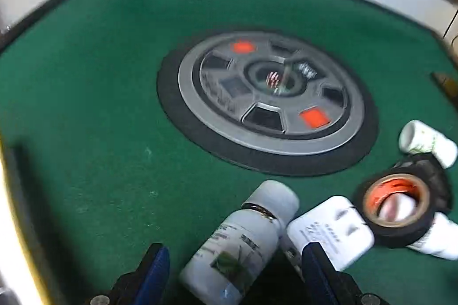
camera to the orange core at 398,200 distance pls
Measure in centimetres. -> 16.7
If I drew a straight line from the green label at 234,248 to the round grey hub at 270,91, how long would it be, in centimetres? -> 17.0
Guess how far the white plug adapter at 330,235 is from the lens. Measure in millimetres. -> 151
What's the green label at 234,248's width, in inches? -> 1.3
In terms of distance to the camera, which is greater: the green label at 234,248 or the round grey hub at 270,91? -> round grey hub
